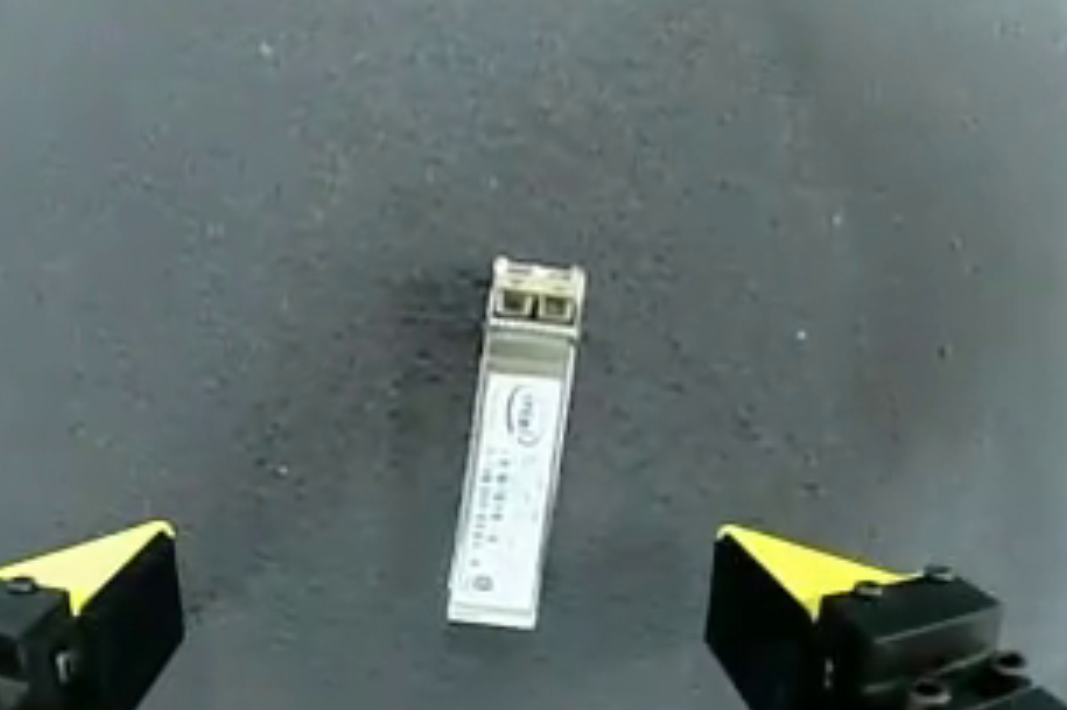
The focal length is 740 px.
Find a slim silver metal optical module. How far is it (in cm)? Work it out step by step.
Location: (533, 313)
Edge pixels: (468, 439), (562, 451)
Apparent span = √((562 − 468)² + (451 − 439)²) = 95 px
Real span ≈ 1.4 cm
Depth = focal length × real span ÷ apparent span = 740 × 1.4 ÷ 95 = 10.9 cm
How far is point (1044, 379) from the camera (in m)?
0.115
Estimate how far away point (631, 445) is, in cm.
11.5
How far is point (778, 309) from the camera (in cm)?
11.8
